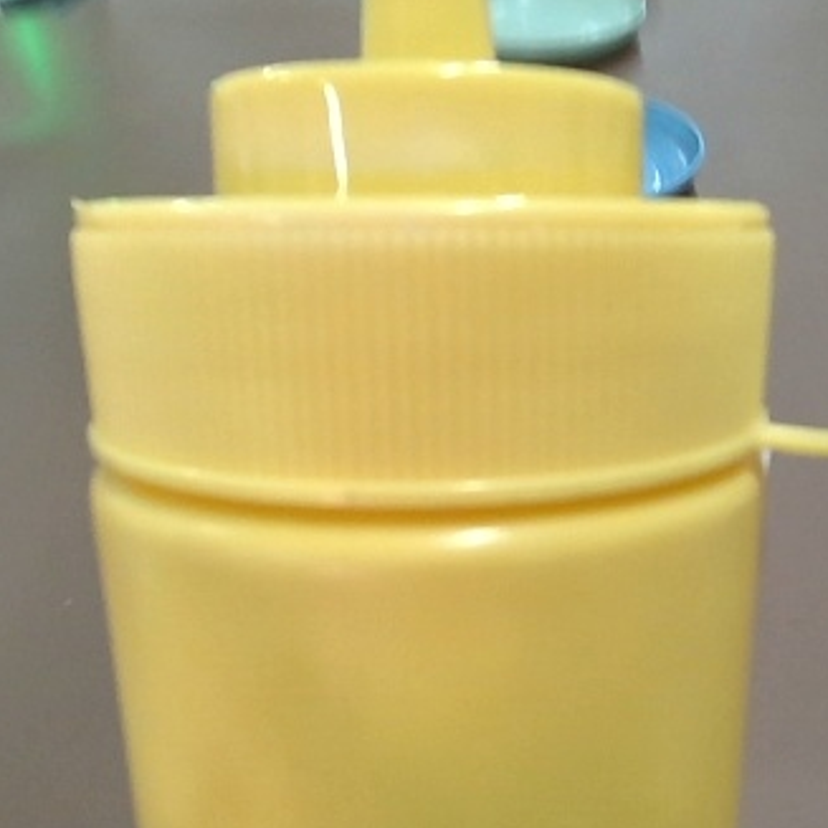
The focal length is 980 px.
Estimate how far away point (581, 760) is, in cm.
7.3
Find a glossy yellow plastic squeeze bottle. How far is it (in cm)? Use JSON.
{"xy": [426, 383], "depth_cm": 6.3}
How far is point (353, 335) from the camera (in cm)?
6.3
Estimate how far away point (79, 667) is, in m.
0.376
